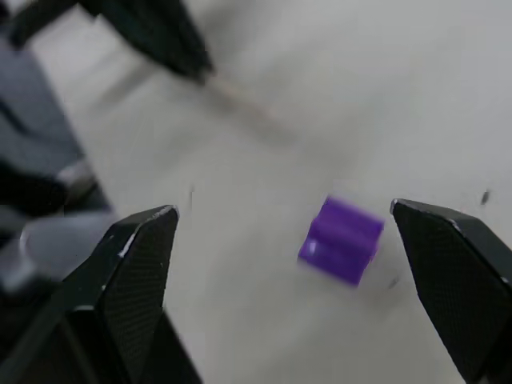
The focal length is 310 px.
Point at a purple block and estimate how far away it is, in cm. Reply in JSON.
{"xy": [340, 244], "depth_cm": 13.0}
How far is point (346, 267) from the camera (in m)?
0.127
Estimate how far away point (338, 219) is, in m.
0.136
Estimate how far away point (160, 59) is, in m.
0.172
